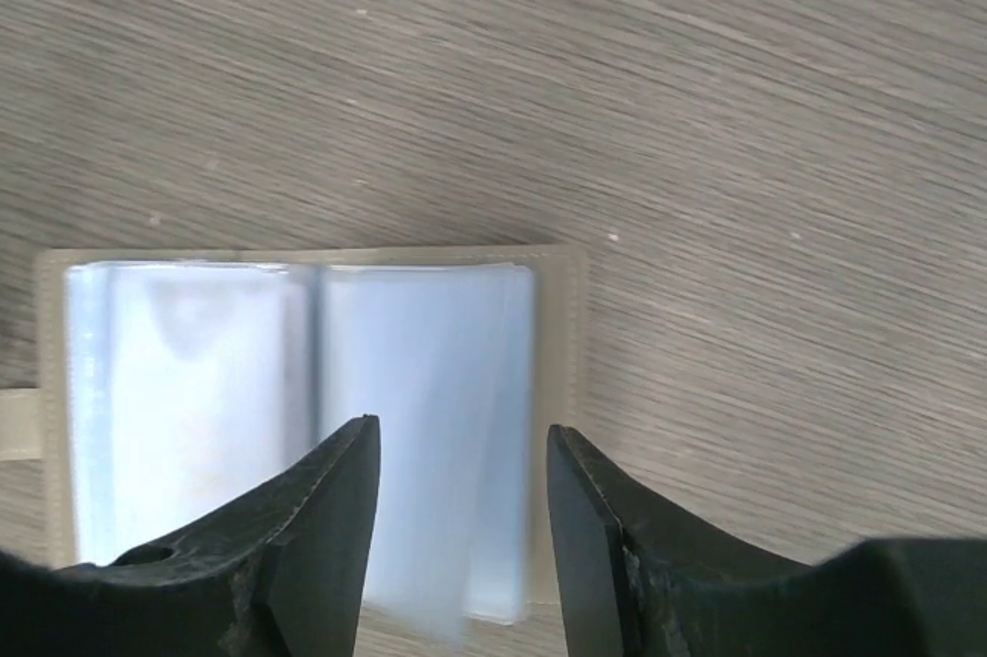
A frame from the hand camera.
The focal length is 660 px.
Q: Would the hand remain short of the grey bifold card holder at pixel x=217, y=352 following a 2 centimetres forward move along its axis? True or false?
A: True.
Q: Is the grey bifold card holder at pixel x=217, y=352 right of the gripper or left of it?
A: Going by the photo, left.
